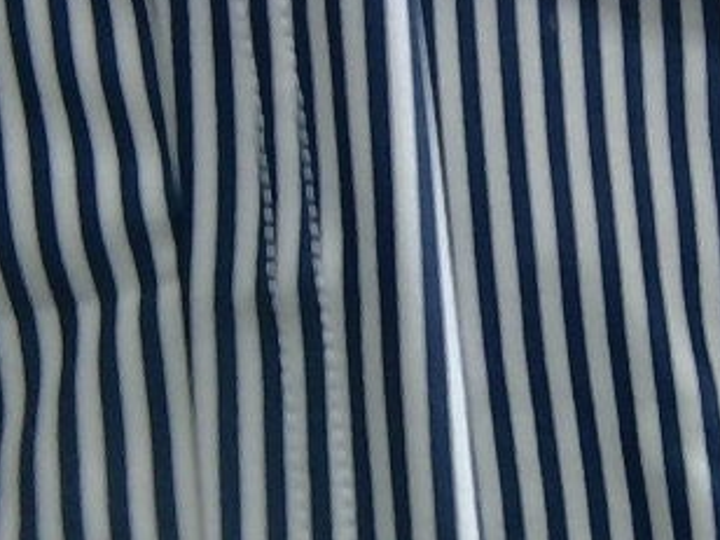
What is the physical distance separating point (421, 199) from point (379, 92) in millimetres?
16

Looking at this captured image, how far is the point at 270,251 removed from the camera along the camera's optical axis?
0.506 feet

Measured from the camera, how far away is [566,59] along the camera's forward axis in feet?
0.516

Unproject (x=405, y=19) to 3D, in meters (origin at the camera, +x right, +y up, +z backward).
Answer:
(0.006, 0.035, -0.152)

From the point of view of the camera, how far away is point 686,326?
0.151 meters

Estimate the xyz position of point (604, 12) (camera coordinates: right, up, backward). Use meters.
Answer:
(0.036, 0.038, -0.157)

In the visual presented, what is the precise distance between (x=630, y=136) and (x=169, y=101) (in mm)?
67

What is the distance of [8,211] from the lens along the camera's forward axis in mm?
163

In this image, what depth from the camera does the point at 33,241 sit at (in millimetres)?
162

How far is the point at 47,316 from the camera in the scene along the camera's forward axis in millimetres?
165

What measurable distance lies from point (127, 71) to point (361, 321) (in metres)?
0.051

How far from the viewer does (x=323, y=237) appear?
152 millimetres

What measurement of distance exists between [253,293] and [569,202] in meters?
0.047

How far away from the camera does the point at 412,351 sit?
148 mm

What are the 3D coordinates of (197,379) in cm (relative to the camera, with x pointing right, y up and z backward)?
(-2.2, -1.5, -15.5)

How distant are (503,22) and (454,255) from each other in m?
0.036

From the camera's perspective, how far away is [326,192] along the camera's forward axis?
0.153 metres
